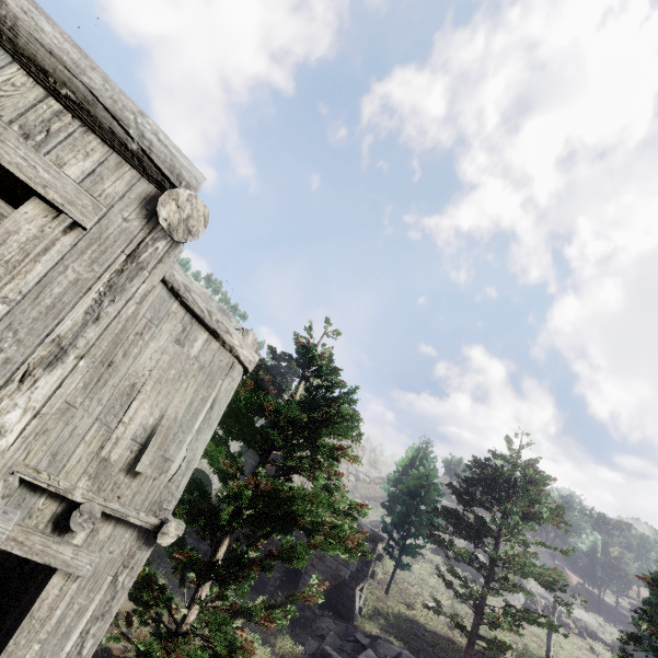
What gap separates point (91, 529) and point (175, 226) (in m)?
3.94

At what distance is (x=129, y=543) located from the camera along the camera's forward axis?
4.56 meters

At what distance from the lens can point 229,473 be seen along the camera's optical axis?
25.6 ft

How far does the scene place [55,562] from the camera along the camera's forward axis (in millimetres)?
3984

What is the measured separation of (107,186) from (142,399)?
9.84 ft

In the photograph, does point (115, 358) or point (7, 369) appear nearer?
point (7, 369)

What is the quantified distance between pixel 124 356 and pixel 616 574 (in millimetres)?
76097

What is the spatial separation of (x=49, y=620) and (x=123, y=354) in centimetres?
306

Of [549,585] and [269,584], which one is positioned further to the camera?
[269,584]

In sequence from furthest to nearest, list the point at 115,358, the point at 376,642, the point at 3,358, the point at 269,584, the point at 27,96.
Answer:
the point at 269,584 > the point at 376,642 > the point at 115,358 > the point at 27,96 > the point at 3,358

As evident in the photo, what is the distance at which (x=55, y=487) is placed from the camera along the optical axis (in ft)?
13.2

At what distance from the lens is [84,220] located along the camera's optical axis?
7.97 ft

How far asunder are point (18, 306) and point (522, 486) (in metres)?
18.7

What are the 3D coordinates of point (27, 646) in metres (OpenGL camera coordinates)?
(-3.27, -3.45, -3.86)

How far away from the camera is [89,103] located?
253 cm

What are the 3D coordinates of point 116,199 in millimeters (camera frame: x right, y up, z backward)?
(-1593, 969, -2662)

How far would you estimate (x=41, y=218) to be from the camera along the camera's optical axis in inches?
91.1

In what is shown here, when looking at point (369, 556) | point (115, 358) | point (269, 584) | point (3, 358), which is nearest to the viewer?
point (3, 358)

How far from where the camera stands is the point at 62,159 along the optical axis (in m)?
2.47

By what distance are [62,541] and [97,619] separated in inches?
44.5

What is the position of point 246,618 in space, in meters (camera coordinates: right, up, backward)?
(-1.75, -6.17, -7.50)

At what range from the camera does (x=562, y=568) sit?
67543 mm

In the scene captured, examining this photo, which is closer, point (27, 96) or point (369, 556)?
point (27, 96)
